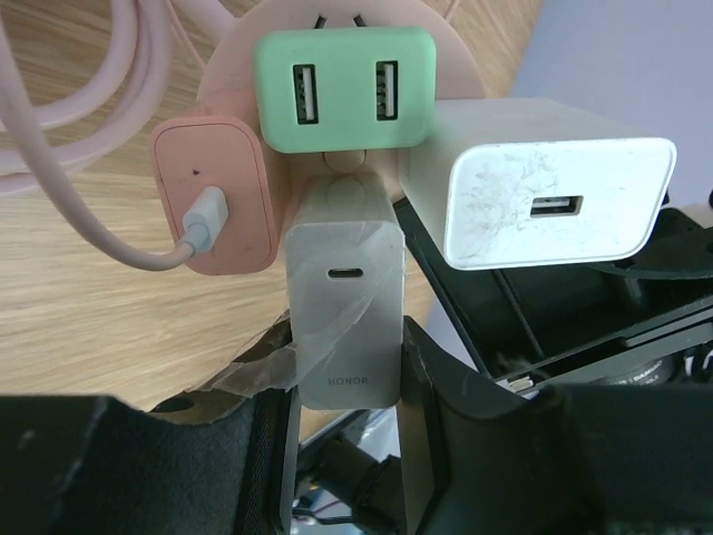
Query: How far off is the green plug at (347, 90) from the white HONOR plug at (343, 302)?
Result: I'd say 4.8 centimeters.
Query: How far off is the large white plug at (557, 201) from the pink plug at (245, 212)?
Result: I'd say 7.4 centimeters.
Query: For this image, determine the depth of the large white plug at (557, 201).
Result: The camera is 9.6 centimeters from the large white plug at (557, 201).
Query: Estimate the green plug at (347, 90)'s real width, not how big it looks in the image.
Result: About 2.5 centimeters.
